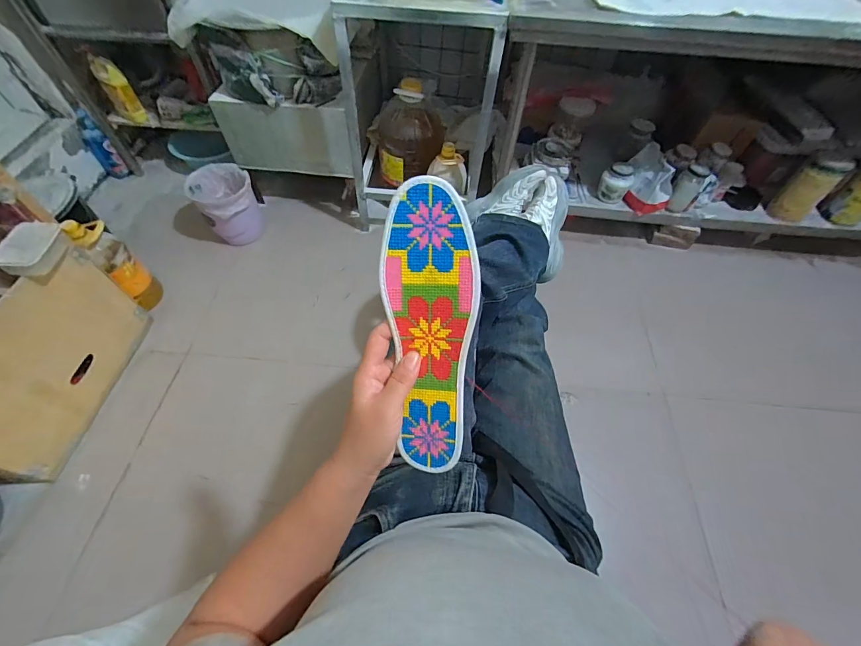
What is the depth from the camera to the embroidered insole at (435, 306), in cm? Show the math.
Edge pixels: (430, 175), (430, 473)
Actual size across the view ≈ 25.2 cm
Size in pixels = 473 - 175 = 298 px
Focal length ≈ 370 px
Distance from the camera = focal length * actual size / size in pixels = 370 * 25.2 / 298 = 31.3 cm
